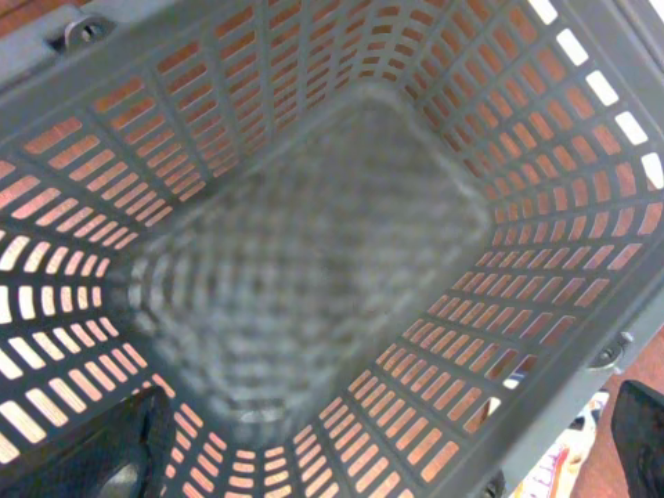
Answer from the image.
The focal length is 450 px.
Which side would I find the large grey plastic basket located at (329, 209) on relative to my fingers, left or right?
Left.
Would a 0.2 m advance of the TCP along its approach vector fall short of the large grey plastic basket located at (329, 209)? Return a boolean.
True
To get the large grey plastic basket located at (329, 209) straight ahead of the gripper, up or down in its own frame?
Down.
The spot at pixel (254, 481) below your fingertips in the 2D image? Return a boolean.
True.
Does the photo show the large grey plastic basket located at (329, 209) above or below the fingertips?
Above.
